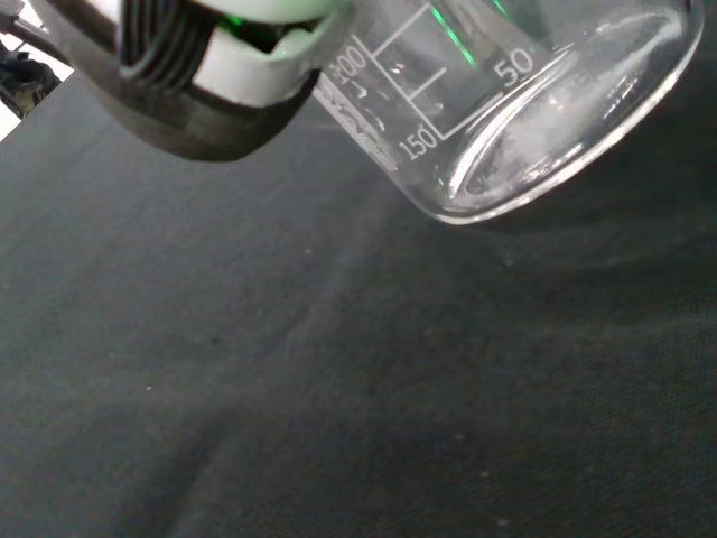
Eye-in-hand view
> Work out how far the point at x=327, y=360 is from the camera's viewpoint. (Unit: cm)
14.2
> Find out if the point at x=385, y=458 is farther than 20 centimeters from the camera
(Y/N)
N.
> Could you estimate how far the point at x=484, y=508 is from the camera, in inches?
3.9
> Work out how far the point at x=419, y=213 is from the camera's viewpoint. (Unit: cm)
15.9
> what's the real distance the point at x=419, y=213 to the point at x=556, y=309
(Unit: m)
0.051
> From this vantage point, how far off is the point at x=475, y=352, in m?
0.120
